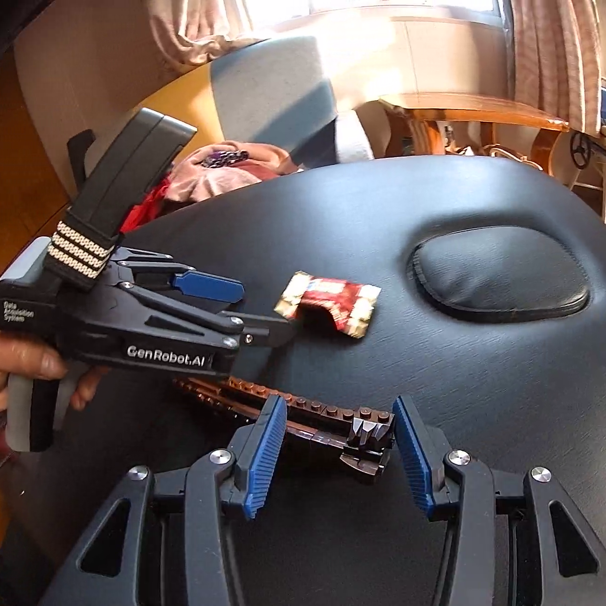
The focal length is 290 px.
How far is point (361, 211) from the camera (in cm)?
28.2
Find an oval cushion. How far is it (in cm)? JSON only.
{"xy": [501, 285], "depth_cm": 18.6}
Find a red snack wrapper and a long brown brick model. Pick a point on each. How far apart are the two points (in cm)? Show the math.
Red snack wrapper: pixel (334, 303), depth ≈ 18.1 cm
Long brown brick model: pixel (329, 419), depth ≈ 12.3 cm
Gap in the image plane ≈ 5.6 cm
Depth gap = 18.1 − 12.3 = 5.8 cm
Total distance = √(gap in the image plane² + depth gap²) = √(5.6² + 5.8²) = 8.1 cm
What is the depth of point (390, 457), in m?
0.13
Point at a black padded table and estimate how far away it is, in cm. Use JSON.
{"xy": [478, 395], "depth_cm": 14.0}
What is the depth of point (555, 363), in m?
0.14
